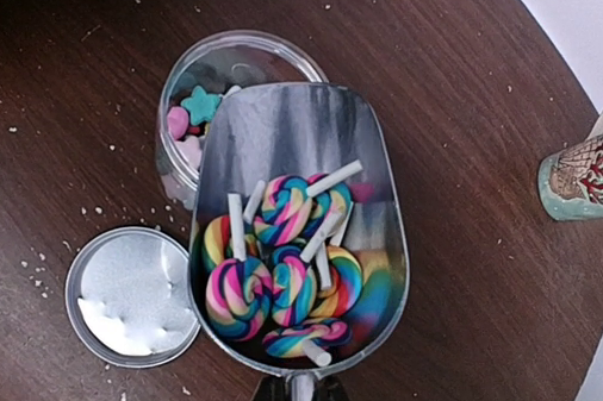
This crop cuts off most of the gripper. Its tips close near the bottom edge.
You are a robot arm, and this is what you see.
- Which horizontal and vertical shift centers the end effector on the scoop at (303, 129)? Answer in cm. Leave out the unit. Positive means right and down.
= [0.1, -4.7]
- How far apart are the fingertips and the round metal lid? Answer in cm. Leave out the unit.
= 17.2
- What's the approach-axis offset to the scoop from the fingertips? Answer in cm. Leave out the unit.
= 6.8
